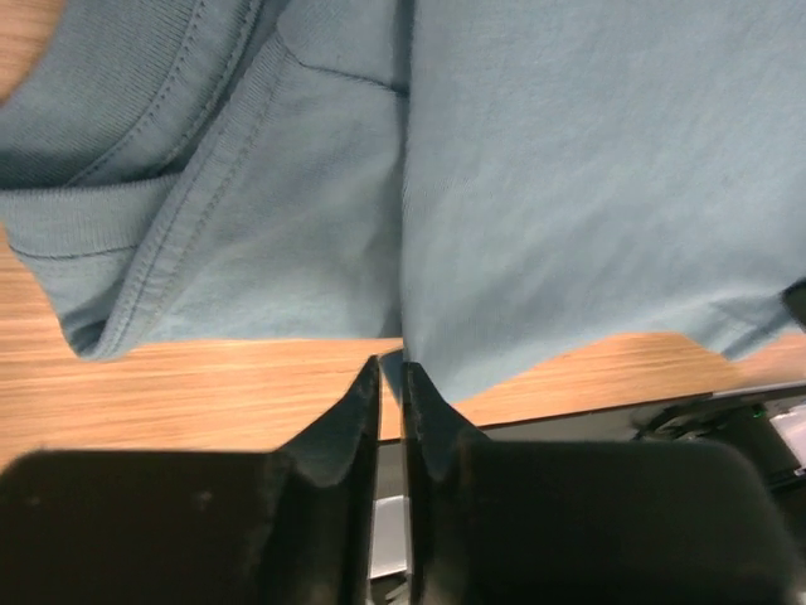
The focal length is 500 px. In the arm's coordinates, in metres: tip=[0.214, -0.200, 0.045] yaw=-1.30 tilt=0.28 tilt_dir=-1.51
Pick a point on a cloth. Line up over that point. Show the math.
Cloth: at (508, 183)
Going straight down, the gripper lands at: (372, 299)
Gap right in the image ≈ 0.039 m
Gap up in the image ≈ 0.041 m
Image right, in the arm's axes = (cos(yaw), sin(yaw)) = (cos(-1.30), sin(-1.30)) = (0.267, -0.964)
Image up, in the arm's axes = (-sin(yaw), cos(yaw)) = (0.964, 0.267)
Move = gap right * image right + gap up * image up = 0.039 * (0.267, -0.964) + 0.041 * (0.964, 0.267) = (0.050, -0.027) m
Target = tip + move = (0.214, -0.200) + (0.050, -0.027) = (0.264, -0.227) m
Length of the move = sqrt(0.050^2 + (-0.027)^2) = 0.057 m
Already lined up (within 0.02 m)? 0.057 >= 0.02, so no
